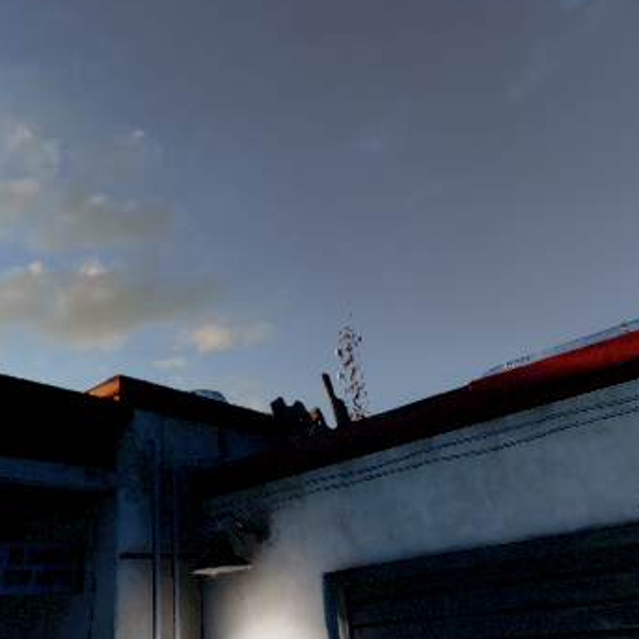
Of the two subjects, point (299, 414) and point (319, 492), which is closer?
point (319, 492)

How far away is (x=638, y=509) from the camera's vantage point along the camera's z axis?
3.46 metres

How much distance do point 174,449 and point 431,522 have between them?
263cm

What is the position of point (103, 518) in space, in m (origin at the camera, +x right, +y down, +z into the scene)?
(-1.87, 1.73, 4.99)

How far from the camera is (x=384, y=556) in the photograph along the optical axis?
4308mm

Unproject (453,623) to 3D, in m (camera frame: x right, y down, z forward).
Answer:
(0.90, 2.07, 4.04)

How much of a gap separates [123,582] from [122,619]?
27 centimetres

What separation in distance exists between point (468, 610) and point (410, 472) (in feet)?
3.18

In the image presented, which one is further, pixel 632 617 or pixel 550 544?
pixel 550 544

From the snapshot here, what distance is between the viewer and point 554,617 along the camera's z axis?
3696 mm

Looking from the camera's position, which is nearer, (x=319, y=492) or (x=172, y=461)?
(x=319, y=492)

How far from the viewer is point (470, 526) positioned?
400 cm

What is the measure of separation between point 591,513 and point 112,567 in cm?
360

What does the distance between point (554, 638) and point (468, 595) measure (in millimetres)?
574

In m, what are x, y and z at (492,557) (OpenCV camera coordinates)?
(1.13, 1.59, 3.97)

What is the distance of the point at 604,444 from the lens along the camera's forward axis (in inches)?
145

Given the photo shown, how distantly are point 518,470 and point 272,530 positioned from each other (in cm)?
215

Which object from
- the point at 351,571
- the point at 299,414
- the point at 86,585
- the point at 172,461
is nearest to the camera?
the point at 351,571

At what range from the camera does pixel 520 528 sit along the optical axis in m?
3.81

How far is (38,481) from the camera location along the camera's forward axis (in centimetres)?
445

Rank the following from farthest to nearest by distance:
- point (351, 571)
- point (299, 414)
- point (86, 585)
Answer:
point (299, 414) > point (86, 585) > point (351, 571)

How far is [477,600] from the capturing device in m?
3.99

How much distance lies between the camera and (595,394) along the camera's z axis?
3789 millimetres
